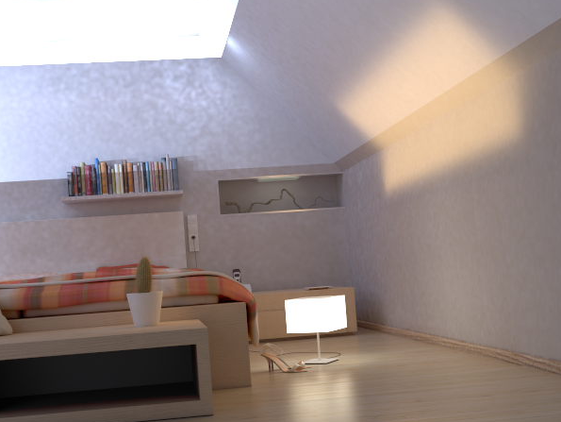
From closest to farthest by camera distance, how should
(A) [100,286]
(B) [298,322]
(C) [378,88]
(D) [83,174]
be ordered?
1. (A) [100,286]
2. (B) [298,322]
3. (C) [378,88]
4. (D) [83,174]

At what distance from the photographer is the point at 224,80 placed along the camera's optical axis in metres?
6.71

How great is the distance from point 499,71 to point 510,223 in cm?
66

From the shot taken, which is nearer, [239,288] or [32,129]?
[239,288]

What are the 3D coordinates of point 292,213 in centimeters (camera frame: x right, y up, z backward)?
(10, -2, -671)

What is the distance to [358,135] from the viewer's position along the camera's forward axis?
18.9 ft

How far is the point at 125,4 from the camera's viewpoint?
19.0ft

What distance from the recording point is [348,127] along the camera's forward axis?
19.0ft

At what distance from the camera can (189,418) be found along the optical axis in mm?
2844

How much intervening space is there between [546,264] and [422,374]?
68 cm

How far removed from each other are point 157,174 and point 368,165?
63.1 inches

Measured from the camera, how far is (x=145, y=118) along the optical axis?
6591mm

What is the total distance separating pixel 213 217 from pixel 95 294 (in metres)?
3.08

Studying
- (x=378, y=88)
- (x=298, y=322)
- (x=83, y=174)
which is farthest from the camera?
(x=83, y=174)

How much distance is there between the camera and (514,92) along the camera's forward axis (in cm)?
361

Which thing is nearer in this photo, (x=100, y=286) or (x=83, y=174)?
(x=100, y=286)

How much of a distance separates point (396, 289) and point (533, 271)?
6.58 ft

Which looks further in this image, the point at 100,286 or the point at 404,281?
the point at 404,281

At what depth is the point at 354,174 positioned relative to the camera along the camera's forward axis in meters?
6.43

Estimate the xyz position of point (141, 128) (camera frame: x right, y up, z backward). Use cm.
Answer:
(-109, 64, -658)

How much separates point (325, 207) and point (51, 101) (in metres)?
2.38

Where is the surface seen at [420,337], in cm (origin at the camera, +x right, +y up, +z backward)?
(83, -75, -496)

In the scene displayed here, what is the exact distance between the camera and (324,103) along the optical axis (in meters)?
5.75
